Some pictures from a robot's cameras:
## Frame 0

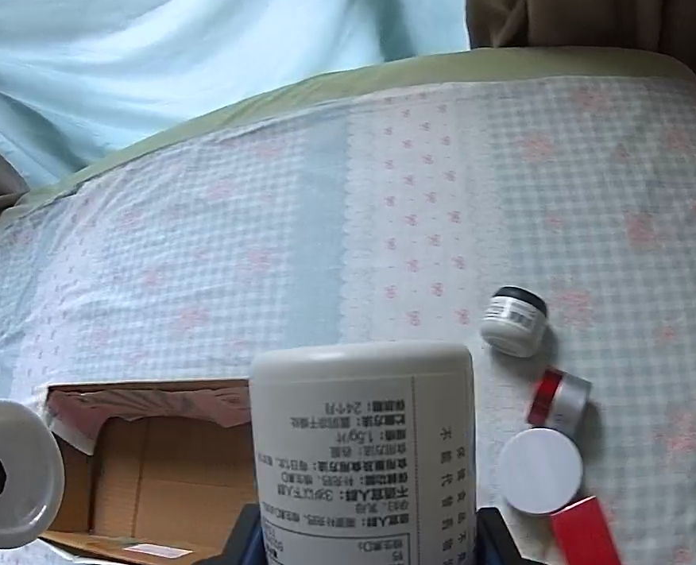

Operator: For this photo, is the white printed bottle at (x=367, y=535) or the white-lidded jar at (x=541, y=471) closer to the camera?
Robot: the white printed bottle
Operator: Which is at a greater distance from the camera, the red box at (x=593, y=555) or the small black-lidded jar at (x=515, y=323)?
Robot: the small black-lidded jar
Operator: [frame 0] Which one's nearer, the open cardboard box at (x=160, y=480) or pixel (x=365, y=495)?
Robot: pixel (x=365, y=495)
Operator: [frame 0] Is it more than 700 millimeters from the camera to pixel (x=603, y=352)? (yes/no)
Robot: no
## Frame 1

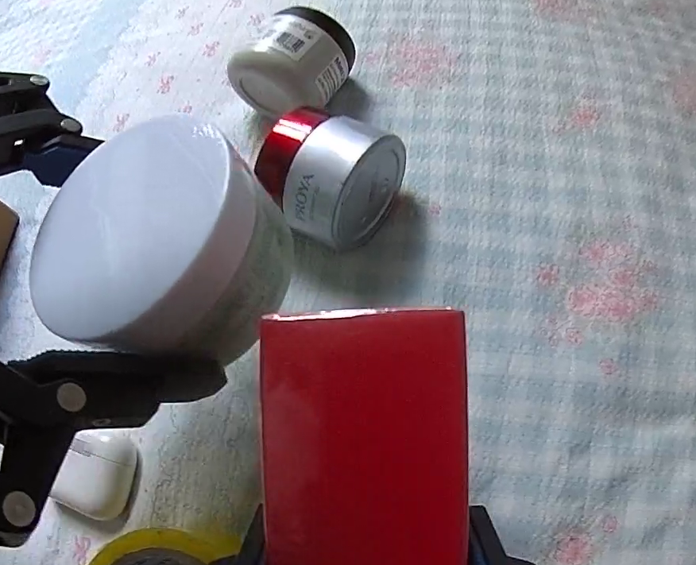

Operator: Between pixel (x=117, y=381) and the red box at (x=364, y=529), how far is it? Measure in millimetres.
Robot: 74 millimeters
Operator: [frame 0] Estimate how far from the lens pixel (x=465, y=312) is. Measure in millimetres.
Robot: 467 millimeters
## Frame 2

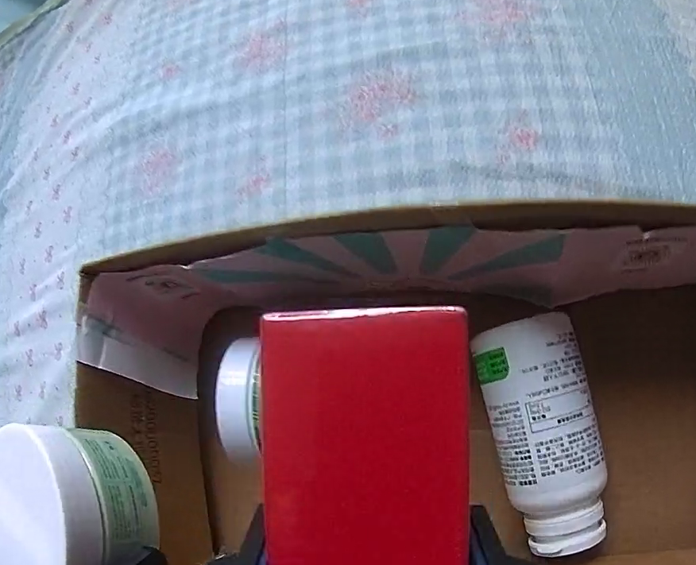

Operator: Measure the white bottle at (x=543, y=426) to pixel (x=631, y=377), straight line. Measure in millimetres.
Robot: 67 millimeters
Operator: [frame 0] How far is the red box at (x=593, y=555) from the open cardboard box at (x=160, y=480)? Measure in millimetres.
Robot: 450 millimeters
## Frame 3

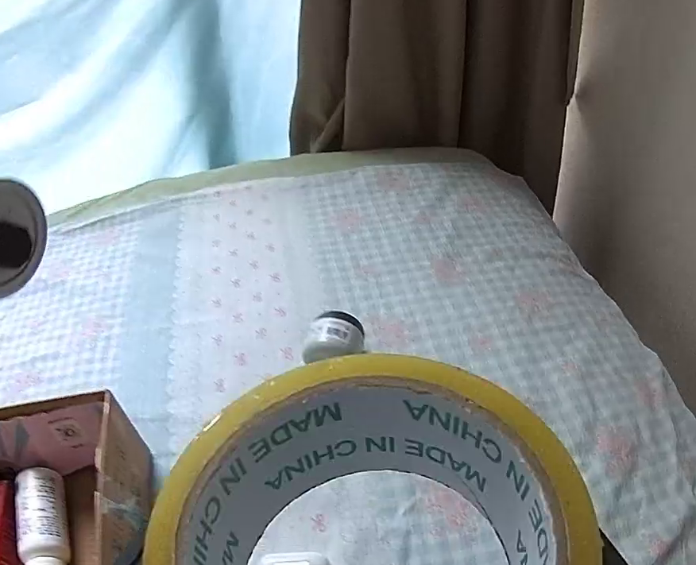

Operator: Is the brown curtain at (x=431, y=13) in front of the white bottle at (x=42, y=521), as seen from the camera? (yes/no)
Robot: no
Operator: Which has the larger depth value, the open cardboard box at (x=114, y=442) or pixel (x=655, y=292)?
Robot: pixel (x=655, y=292)
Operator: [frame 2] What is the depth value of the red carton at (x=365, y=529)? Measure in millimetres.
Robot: 85 millimeters
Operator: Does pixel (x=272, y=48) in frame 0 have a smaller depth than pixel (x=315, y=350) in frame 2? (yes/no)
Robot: no
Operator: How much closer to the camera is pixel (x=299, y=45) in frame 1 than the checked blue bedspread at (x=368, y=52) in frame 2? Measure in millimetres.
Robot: 74 millimeters
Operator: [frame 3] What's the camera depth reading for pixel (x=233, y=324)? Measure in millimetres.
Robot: 532 millimeters
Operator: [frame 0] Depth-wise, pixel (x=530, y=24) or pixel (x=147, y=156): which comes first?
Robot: pixel (x=530, y=24)
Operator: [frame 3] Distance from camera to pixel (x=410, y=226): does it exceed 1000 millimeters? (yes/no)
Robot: no
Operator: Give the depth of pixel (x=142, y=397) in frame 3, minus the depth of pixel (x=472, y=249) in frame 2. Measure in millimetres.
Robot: 278 millimeters
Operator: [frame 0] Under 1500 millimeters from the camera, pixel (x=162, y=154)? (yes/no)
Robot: yes
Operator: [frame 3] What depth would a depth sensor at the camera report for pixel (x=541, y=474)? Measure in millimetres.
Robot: 94 millimeters
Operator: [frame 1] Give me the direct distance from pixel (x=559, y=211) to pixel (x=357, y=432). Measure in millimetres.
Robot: 165 millimeters
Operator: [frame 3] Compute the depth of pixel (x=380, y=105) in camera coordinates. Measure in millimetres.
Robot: 818 millimeters
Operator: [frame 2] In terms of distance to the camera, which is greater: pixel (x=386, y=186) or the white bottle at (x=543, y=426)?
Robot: pixel (x=386, y=186)
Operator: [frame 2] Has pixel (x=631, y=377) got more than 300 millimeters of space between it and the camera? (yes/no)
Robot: no
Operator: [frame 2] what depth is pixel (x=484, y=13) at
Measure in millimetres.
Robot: 283 millimeters
